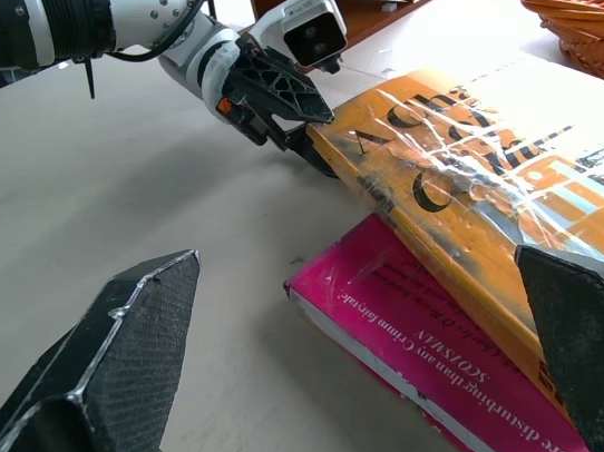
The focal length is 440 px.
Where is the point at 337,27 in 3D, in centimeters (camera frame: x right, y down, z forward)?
(2.6, -14.7, 31.6)

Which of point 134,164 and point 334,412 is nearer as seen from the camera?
point 334,412

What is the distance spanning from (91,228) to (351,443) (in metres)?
0.242

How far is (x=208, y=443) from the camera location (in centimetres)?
20.1

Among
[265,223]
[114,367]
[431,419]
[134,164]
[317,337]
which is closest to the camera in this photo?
[114,367]

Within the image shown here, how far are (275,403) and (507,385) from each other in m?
0.103

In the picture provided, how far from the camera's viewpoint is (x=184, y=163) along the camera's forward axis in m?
0.373

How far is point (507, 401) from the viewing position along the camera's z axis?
0.161m

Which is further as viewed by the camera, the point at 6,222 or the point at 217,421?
the point at 6,222

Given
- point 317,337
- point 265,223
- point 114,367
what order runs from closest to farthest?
point 114,367
point 317,337
point 265,223

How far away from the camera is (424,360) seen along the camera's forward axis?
0.179 m

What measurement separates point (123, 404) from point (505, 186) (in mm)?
194

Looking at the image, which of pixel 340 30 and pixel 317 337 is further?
pixel 340 30

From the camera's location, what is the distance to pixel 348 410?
19.9 centimetres

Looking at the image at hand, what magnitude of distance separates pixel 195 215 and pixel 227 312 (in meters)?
0.097

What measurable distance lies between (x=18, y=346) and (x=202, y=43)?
0.744 ft

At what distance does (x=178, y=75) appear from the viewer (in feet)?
1.069

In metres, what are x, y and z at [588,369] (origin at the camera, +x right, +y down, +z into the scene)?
(0.049, 0.024, 0.072)

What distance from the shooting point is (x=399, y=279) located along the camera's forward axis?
0.686 feet

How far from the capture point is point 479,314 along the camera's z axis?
6.89 inches

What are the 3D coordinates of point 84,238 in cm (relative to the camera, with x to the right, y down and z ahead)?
(-15.8, 0.9, 32.0)

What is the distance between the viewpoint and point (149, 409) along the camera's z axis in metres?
0.074

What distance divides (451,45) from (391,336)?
0.378 meters
